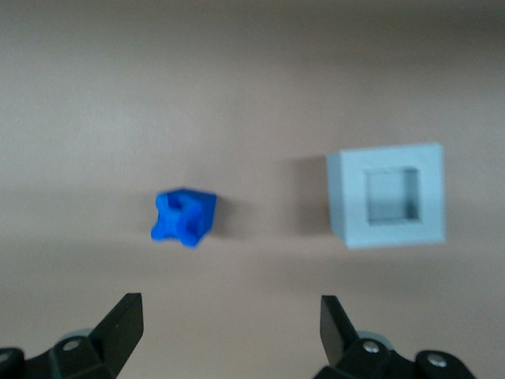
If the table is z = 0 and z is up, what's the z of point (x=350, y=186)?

Approx. 0.076 m

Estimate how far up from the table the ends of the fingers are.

Approx. 0.212 m

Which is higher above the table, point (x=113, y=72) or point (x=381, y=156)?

Point (x=381, y=156)

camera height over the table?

Approx. 0.363 m

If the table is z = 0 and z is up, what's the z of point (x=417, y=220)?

Approx. 0.074 m

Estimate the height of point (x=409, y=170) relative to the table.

Approx. 0.070 m

